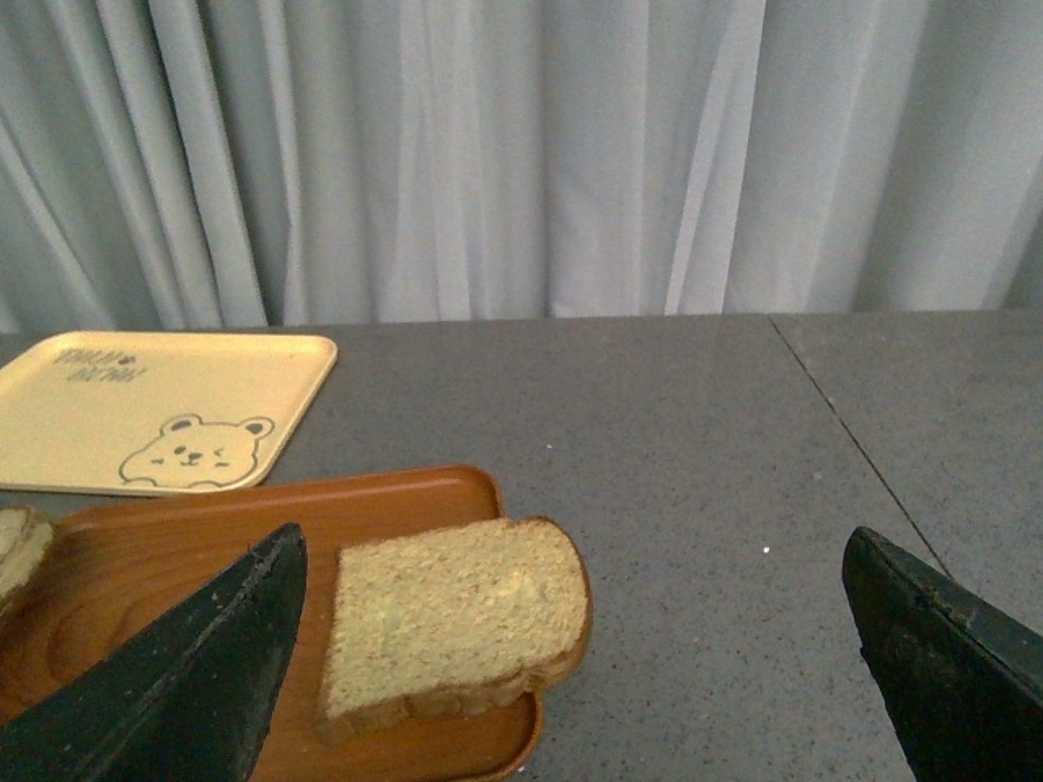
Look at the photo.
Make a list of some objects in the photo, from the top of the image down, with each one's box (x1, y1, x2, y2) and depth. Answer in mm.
1. white curtain: [0, 0, 1043, 331]; 590 mm
2. yellow cutting board: [0, 332, 337, 495]; 559 mm
3. brown tray: [0, 468, 543, 782]; 405 mm
4. bread slice: [0, 507, 54, 622]; 343 mm
5. bread slice: [321, 518, 592, 736]; 340 mm

